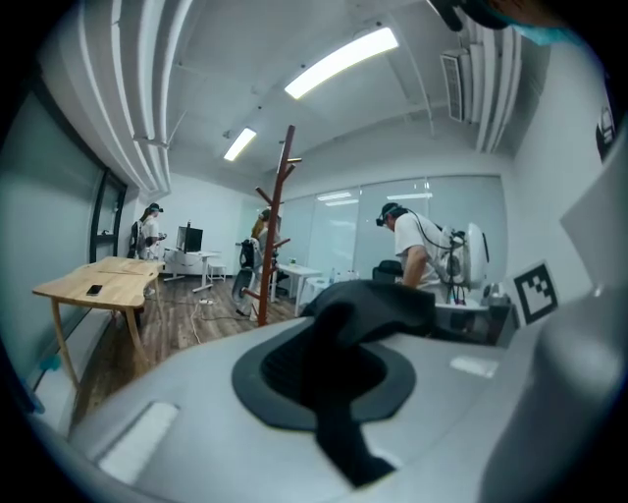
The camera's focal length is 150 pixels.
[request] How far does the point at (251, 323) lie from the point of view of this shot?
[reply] Around 78.6 inches.
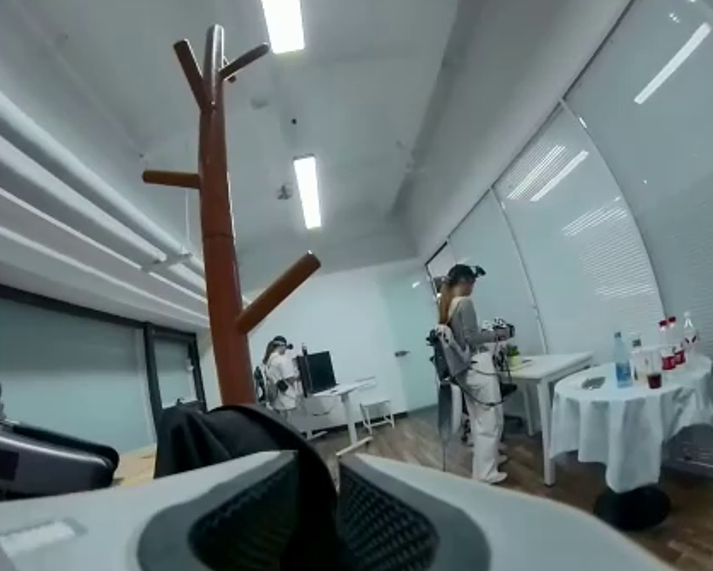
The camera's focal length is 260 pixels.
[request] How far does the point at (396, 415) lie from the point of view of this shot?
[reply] Around 151.7 inches.
